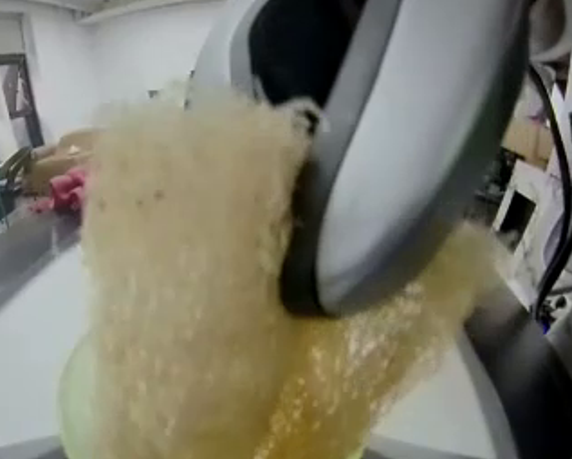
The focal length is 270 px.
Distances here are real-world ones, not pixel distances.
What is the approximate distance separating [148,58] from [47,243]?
532.4 cm

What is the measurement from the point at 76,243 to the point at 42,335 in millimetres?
116

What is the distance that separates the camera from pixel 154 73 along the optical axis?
4.244 meters

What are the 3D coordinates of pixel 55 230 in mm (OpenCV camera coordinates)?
(-226, -12, 213)

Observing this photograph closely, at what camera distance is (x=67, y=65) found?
3.415 metres

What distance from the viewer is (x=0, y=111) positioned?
2332 mm

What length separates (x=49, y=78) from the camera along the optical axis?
3.166 meters

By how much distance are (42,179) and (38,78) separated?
226.8 cm

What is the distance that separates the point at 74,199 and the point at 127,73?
538.5 cm

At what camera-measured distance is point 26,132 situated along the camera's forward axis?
3.078 m

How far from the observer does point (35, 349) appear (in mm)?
103

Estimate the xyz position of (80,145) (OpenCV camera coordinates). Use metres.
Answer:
(-2.123, -1.057, 2.460)

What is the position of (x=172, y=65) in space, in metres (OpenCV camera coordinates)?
(-1.706, -2.865, 4.234)

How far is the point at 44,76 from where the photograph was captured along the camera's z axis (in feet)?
10.079

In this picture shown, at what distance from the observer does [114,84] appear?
4178mm

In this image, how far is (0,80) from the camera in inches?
90.24
